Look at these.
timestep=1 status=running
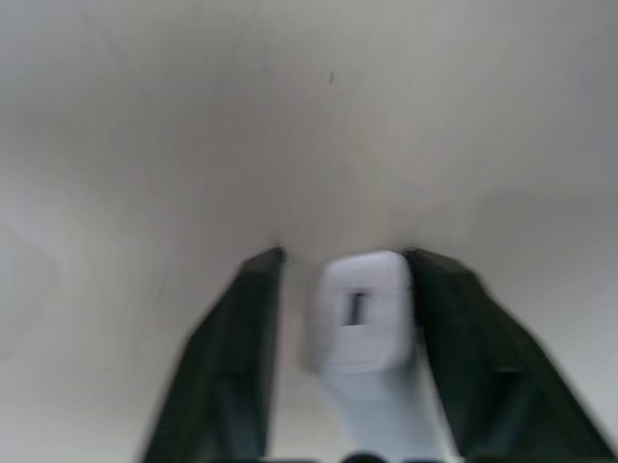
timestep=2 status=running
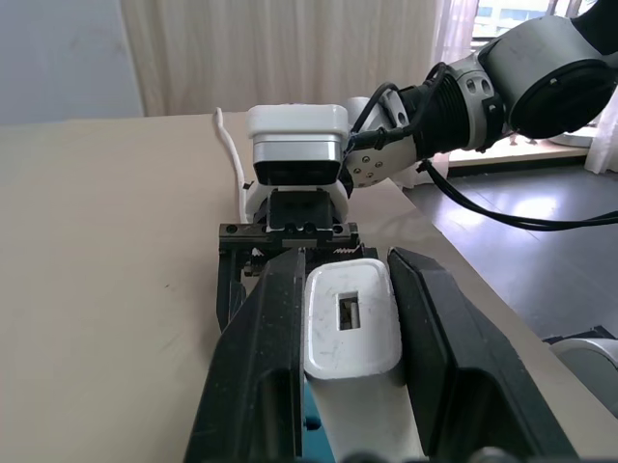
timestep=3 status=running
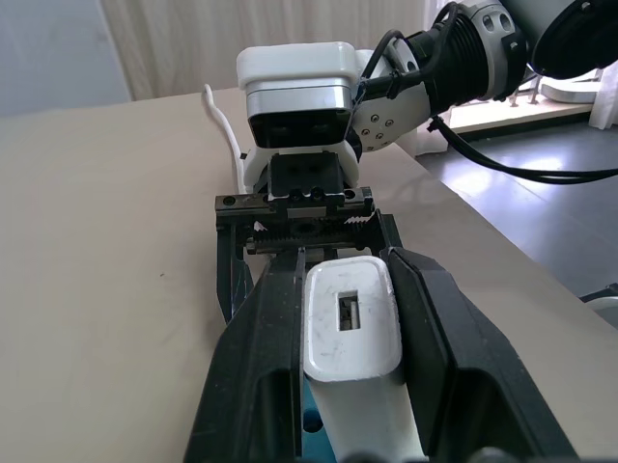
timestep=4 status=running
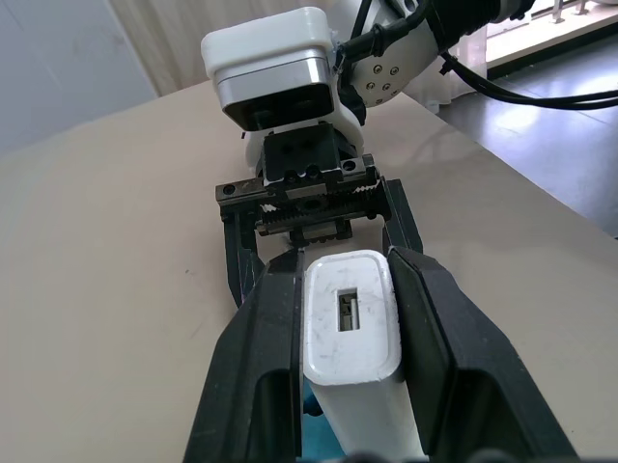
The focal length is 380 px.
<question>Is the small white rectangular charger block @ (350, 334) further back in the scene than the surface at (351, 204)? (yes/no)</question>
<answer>No.</answer>
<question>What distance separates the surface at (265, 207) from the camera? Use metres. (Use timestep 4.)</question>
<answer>0.194 m.</answer>
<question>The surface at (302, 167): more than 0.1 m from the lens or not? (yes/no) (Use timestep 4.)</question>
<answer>Yes.</answer>
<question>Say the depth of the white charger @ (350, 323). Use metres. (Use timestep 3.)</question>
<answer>0.085 m.</answer>
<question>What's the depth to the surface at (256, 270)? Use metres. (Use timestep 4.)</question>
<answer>0.183 m.</answer>
